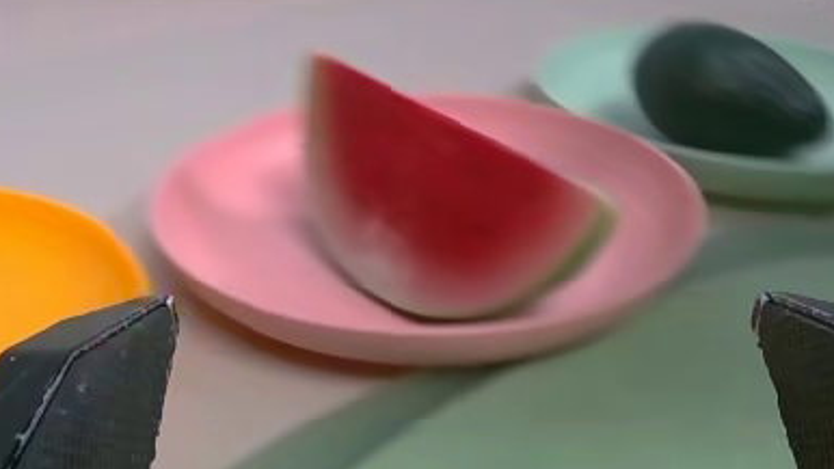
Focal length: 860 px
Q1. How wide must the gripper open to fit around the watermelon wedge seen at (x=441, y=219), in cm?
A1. About 6.3 centimetres

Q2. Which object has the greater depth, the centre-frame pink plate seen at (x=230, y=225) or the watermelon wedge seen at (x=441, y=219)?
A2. The centre-frame pink plate

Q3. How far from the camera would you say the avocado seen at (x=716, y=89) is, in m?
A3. About 0.374 metres

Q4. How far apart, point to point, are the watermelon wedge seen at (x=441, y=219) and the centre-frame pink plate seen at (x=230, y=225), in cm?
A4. About 8.7 centimetres

